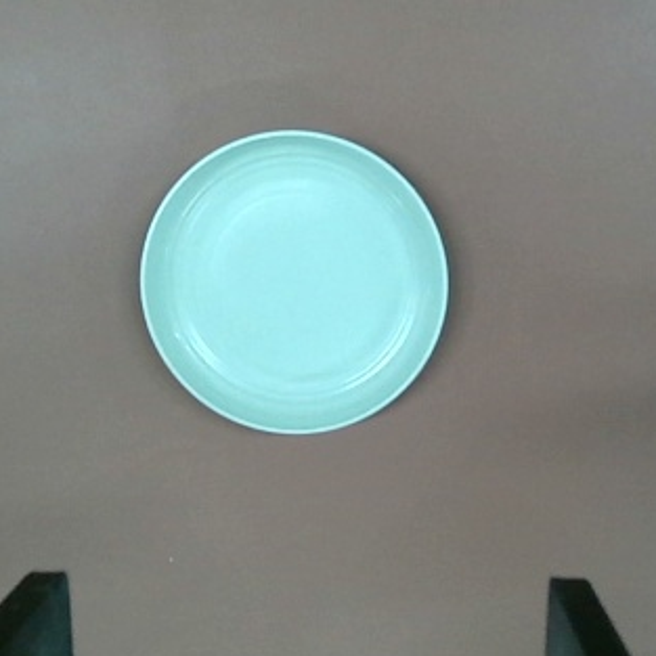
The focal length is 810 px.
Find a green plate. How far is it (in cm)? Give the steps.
Position in the image: (296, 283)
Edges: (139, 281), (449, 281)
Size in the image = 449 - 139 = 310 px
Physical size ≈ 20.1 cm
Distance = focal length · physical size / size in the image = 810 · 20.1 / 310 = 52.5 cm
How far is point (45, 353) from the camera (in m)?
0.558
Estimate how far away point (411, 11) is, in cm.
51.9
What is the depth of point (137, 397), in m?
0.564
